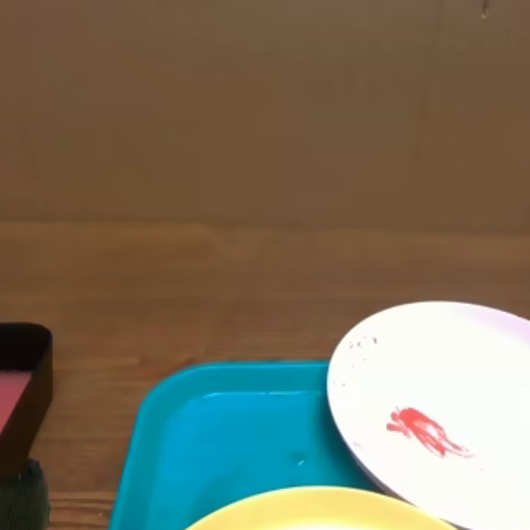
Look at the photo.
Input: In the camera image, which side of the tray at (235, 438) is the hand on: right or left?
a: right
b: left
Output: a
Input: Is the claw currently positioned left of the white plate at (477, 406)?
a: Yes
b: No
Output: a
Input: Would the gripper's fingertips stop short of the tray at (235, 438) on a forward move of 9 centimetres?
a: No
b: Yes
Output: b
